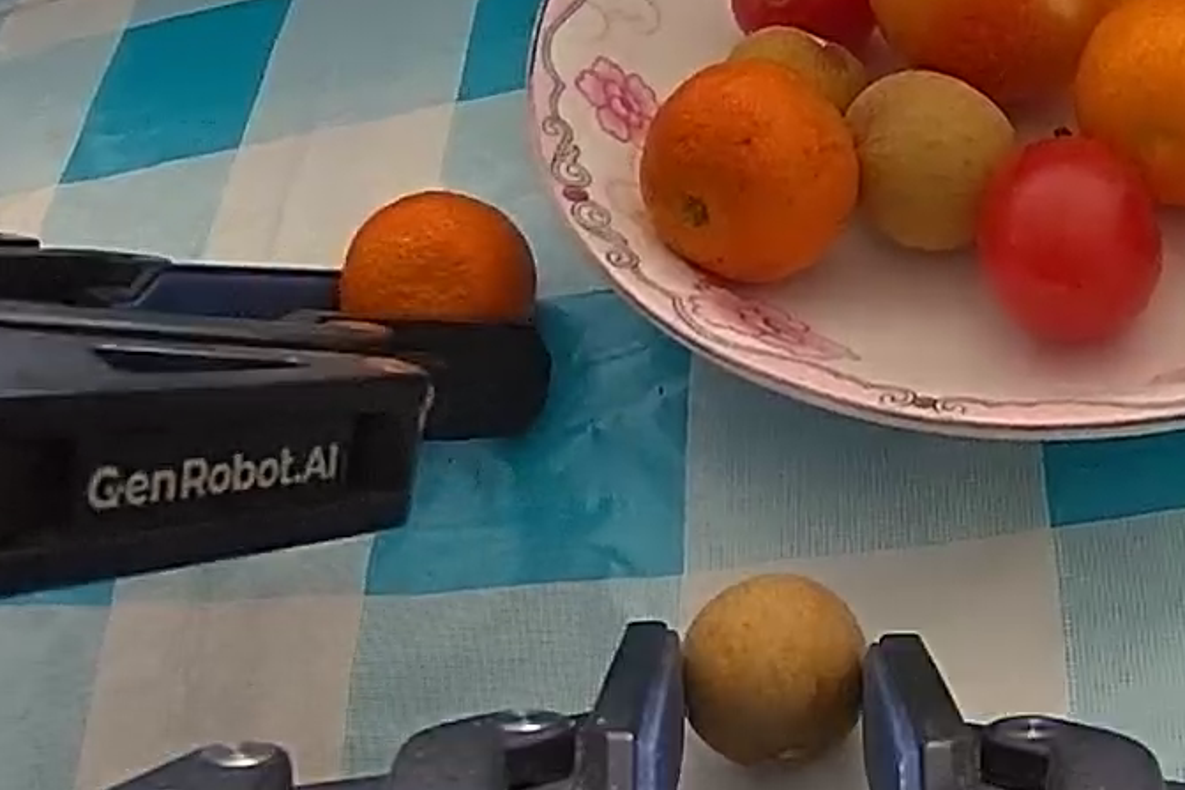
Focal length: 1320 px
Scanning this image right to left, as in Arabic, would you reach the small yellow-brown fruit near [776, 647] after or before the centre?
Before.
Would the small yellow-brown fruit near [776, 647] survive a crop that discards the left half of the image?
Yes.
